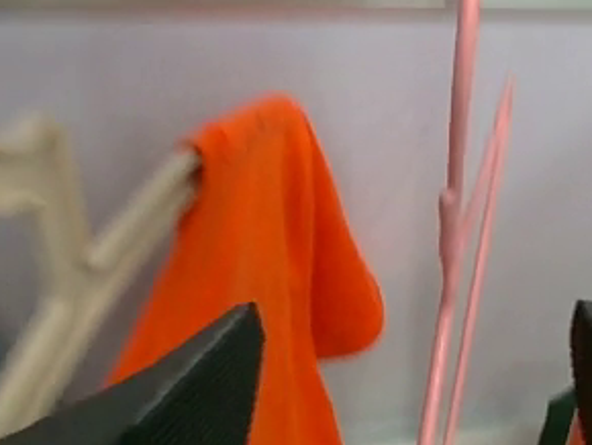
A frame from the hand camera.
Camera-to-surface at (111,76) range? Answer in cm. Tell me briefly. Its depth is about 46.2 centimeters.
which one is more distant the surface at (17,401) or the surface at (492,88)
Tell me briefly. Farther: the surface at (492,88)
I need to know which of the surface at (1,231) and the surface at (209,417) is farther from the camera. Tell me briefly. The surface at (1,231) is deeper.
